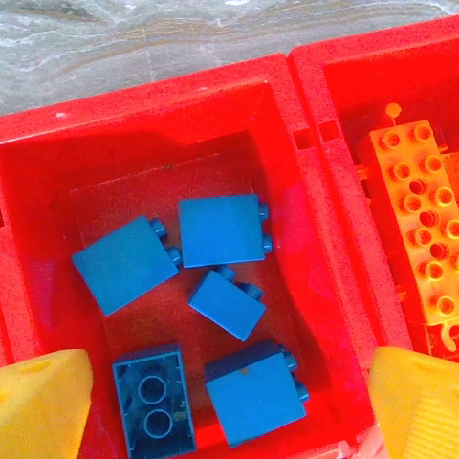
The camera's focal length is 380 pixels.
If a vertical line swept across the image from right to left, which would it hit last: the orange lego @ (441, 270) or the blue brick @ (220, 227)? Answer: The blue brick.
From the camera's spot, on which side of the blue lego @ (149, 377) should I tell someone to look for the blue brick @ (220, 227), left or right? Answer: Right.
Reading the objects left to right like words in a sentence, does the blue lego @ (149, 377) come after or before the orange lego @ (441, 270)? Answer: Before.
